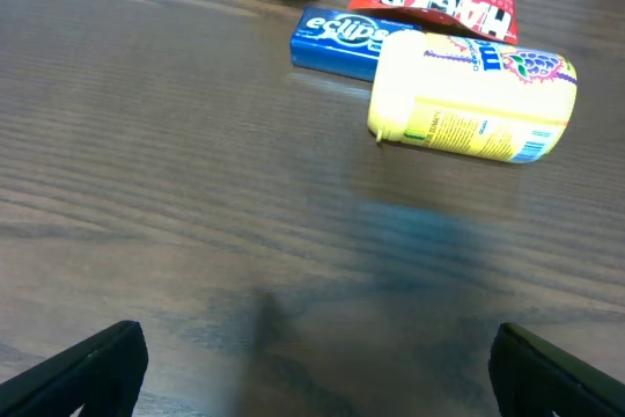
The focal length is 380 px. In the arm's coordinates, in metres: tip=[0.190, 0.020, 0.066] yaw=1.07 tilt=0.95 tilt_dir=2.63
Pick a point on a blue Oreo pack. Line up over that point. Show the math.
Blue Oreo pack: at (337, 38)
Going straight down, the gripper lands at: (310, 371)
Offset right in the image ≈ 0.015 m
Offset up in the image ≈ 0.186 m
Image right, in the arm's axes = (cos(yaw), sin(yaw)) = (cos(1.07), sin(1.07)) = (0.480, 0.877)
Image up, in the arm's axes = (-sin(yaw), cos(yaw)) = (-0.877, 0.480)
Move = offset right · image right + offset up · image up = 0.015 · (0.480, 0.877) + 0.186 · (-0.877, 0.480) = (-0.156, 0.102) m
Target = tip + move = (0.190, 0.020) + (-0.156, 0.102) = (0.034, 0.122) m
Length of the move = √((-0.156)² + 0.102²) = 0.186 m
Lined up to begin with (within 0.02 m)? 0.186 ≥ 0.02, so no
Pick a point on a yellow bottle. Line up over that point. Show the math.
Yellow bottle: at (472, 97)
Going straight down, the gripper lands at: (310, 371)
Offset right in the image ≈ 0.074 m
Offset up in the image ≈ 0.112 m
Image right, in the arm's axes = (cos(yaw), sin(yaw)) = (cos(1.07), sin(1.07)) = (0.480, 0.877)
Image up, in the arm's axes = (-sin(yaw), cos(yaw)) = (-0.877, 0.480)
Move = offset right · image right + offset up · image up = 0.074 · (0.480, 0.877) + 0.112 · (-0.877, 0.480) = (-0.063, 0.119) m
Target = tip + move = (0.190, 0.020) + (-0.063, 0.119) = (0.127, 0.139) m
Length of the move = √((-0.063)² + 0.119²) = 0.135 m
Lined up to begin with (within 0.02 m)? 0.135 ≥ 0.02, so no
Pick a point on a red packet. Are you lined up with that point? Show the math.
Red packet: at (486, 16)
Going straight down, the gripper lands at: (310, 371)
Offset right in the image ≈ 0.113 m
Offset up in the image ≈ 0.214 m
Image right, in the arm's axes = (cos(yaw), sin(yaw)) = (cos(1.07), sin(1.07)) = (0.480, 0.877)
Image up, in the arm's axes = (-sin(yaw), cos(yaw)) = (-0.877, 0.480)
Move = offset right · image right + offset up · image up = 0.113 · (0.480, 0.877) + 0.214 · (-0.877, 0.480) = (-0.133, 0.202) m
Target = tip + move = (0.190, 0.020) + (-0.133, 0.202) = (0.057, 0.222) m
Length of the move = √((-0.133)² + 0.202²) = 0.242 m
Lined up (within 0.02 m)? 0.242 ≥ 0.02, so no
